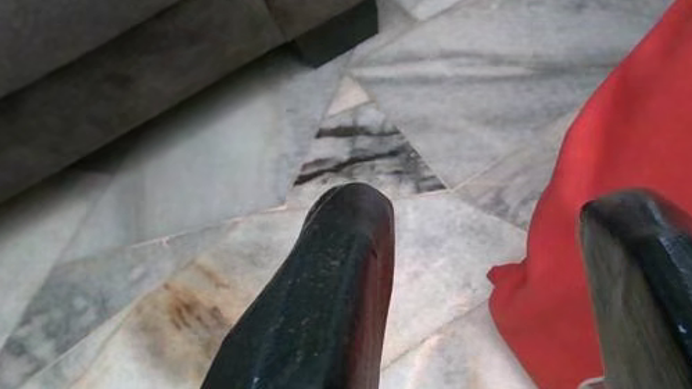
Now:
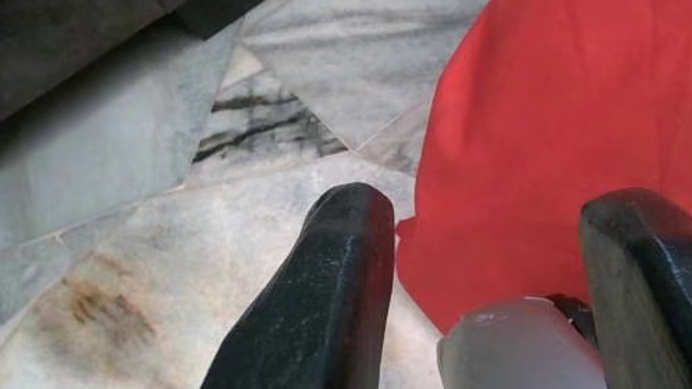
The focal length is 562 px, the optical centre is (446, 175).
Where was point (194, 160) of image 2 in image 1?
[296, 182]
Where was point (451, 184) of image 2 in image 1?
[567, 240]
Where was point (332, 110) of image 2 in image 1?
[432, 147]
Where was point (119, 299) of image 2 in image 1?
[214, 310]
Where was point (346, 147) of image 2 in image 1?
[443, 186]
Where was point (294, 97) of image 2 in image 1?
[396, 131]
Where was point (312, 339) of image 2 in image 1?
on the gripper
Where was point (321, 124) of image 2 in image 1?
[420, 160]
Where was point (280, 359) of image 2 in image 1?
on the gripper
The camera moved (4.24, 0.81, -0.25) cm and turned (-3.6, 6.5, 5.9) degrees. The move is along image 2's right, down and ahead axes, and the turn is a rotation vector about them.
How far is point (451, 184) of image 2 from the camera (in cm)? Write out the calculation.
Same point in image 1: (567, 240)
Lens distortion: small
Corrected for the turn = (567, 240) rotated by (3.6, -6.5, -5.9) degrees = (505, 194)
Shift in x = 505 - 451 = 54 px
Pixels from centre = 505 - 446 = 59 px
Depth = (focal length * move right - pixels from centre * move ahead) / shift = (562 * 4.24 - 59 * (-0.25)) / 54 = (2382.88 - (-14.75)) / 54 = 2397.63 / 54 = 44.4 cm
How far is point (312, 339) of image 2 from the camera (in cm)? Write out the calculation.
Same point in image 1: it moves with the camera, so can't triangulate
Estimated depth ~ 5.9 cm
